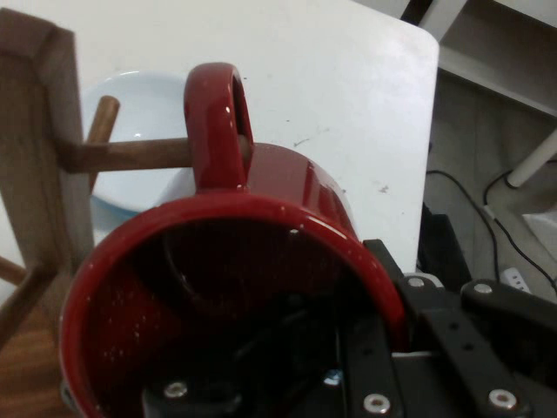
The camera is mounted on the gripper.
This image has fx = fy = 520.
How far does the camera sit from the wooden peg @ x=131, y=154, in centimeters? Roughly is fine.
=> 17 centimeters
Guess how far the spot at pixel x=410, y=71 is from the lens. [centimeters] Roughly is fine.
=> 67 centimeters
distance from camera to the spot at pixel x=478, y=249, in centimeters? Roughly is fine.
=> 125 centimeters
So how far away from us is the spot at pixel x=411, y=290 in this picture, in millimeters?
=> 141 millimeters
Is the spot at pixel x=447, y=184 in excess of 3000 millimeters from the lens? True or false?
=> false
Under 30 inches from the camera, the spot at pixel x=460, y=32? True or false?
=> false
